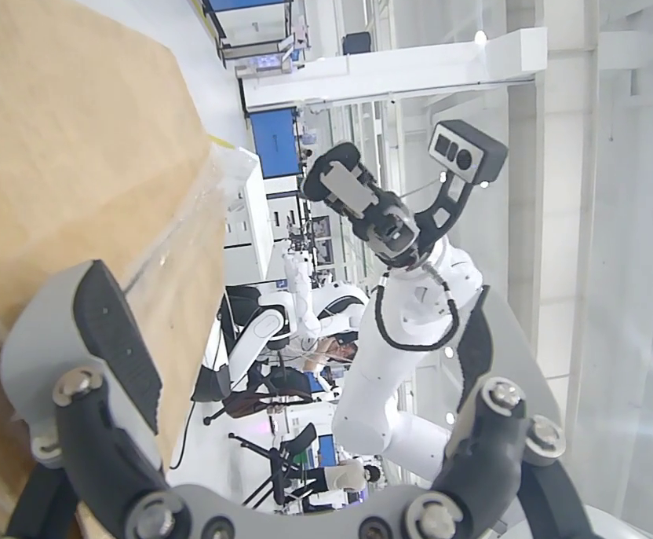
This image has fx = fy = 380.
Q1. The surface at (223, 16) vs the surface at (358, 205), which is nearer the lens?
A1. The surface at (358, 205).

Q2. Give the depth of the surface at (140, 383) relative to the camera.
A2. Roughly 8.9 cm.

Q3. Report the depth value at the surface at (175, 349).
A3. Roughly 21.7 cm.

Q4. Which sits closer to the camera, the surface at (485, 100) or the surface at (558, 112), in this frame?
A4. The surface at (558, 112).

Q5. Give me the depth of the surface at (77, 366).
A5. Roughly 7.5 cm.

